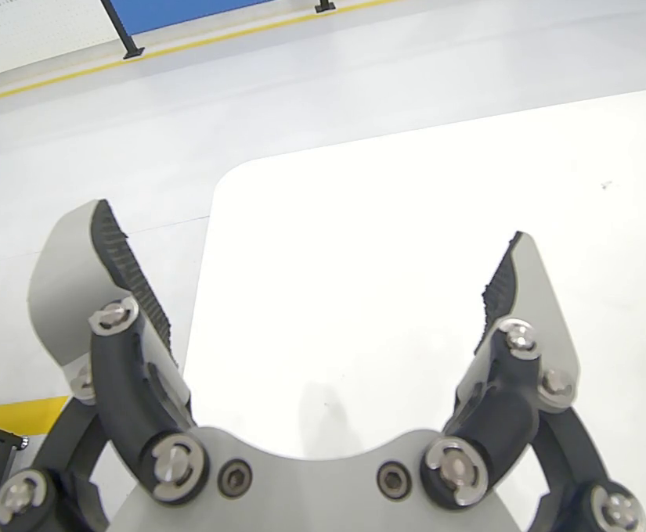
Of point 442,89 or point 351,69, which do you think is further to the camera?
point 351,69

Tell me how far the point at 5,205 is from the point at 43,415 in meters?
1.196

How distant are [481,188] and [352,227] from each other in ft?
0.433

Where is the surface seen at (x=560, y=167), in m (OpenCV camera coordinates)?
(0.235, -0.096, 0.361)

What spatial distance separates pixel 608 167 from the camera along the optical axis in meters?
0.352

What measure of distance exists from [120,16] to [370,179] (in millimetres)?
2990

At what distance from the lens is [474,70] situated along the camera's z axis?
1.732 metres

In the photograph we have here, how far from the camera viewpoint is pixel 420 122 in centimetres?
156.8

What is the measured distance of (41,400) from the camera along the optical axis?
3.656 feet

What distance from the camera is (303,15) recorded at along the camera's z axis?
252.9 cm

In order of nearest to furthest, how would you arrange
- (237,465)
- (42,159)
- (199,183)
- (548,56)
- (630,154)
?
(237,465) → (630,154) → (199,183) → (548,56) → (42,159)

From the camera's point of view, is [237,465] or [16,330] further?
[16,330]

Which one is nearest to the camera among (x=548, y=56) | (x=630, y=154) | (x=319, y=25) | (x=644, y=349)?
(x=644, y=349)

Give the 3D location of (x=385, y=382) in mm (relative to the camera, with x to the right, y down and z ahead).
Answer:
(43, 81, 273)

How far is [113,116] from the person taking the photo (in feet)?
6.787

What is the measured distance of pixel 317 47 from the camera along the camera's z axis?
2187 mm

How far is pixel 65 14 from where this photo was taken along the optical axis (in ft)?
7.405

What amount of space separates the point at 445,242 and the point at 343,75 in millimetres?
1876

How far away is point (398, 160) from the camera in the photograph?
404mm

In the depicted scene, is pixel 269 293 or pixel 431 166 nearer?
pixel 269 293

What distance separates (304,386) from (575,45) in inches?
89.15

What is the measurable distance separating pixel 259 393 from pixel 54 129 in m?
2.557

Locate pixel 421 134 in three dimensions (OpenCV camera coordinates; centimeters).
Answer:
(11.5, -15.1, 42.1)
